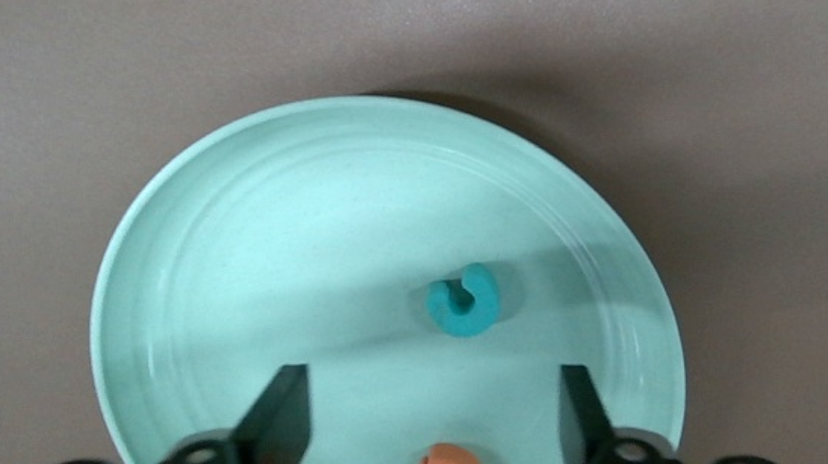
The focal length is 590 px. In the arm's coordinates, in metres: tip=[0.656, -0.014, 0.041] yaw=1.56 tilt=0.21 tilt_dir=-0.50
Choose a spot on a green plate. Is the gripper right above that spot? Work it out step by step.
Green plate: pixel (179, 253)
Going straight down, the gripper lands at: (450, 324)
Error right in the image ≈ -0.093 m
Error up in the image ≈ 0.024 m
Image right, in the arm's axes = (cos(yaw), sin(yaw)) = (cos(1.56), sin(1.56)) = (0.011, 1.000)
Image up, in the arm's axes = (-sin(yaw), cos(yaw)) = (-1.000, 0.011)
Move = error right × image right + error up × image up = -0.093 × (0.011, 1.000) + 0.024 × (-1.000, 0.011) = (-0.025, -0.093) m
New position = tip + move = (0.656, -0.014) + (-0.025, -0.093) = (0.631, -0.107) m
Length of the move = √((-0.025)² + (-0.093)²) = 0.096 m
Lined up (within 0.02 m)? 0.096 ≥ 0.02, so no
